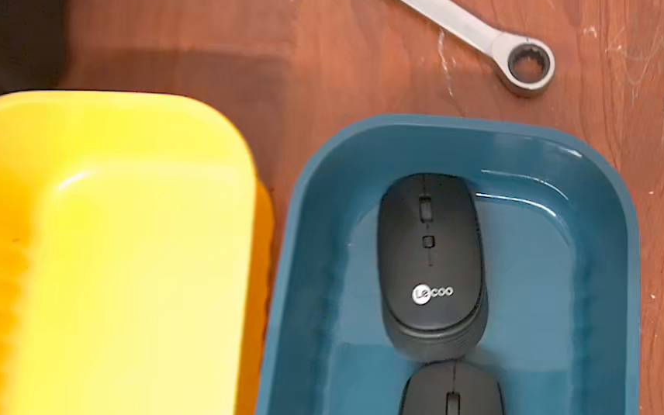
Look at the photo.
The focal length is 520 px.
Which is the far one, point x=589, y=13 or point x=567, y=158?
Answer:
point x=589, y=13
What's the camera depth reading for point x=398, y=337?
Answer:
27 cm
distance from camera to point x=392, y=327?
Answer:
27 cm
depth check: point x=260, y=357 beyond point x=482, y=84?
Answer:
no
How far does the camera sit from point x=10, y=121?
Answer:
32 cm
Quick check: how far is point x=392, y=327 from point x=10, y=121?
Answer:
22 cm
